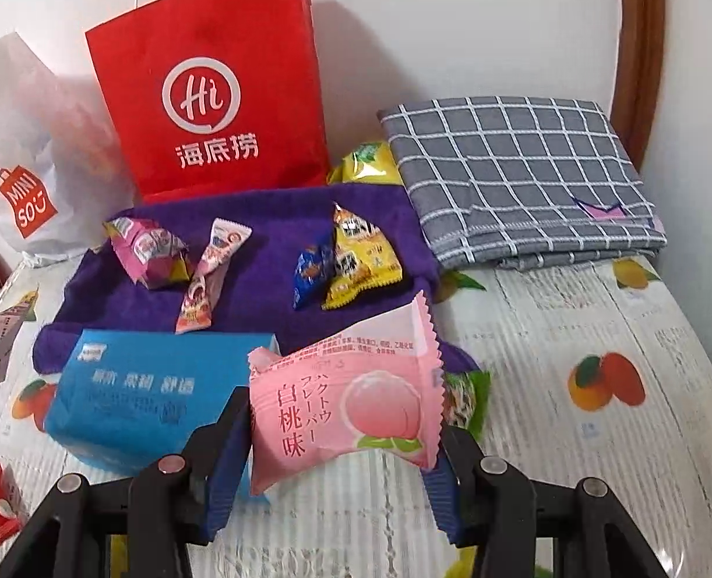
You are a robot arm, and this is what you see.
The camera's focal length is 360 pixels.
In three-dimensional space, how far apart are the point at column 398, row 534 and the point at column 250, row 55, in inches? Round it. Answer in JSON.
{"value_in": 15}
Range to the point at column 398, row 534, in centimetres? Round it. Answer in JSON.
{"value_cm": 17}
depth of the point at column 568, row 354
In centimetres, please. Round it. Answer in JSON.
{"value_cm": 25}
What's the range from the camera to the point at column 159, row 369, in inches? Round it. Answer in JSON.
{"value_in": 7}
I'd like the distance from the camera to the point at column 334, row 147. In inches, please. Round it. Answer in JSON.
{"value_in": 18}
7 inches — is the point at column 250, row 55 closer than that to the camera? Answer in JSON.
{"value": false}
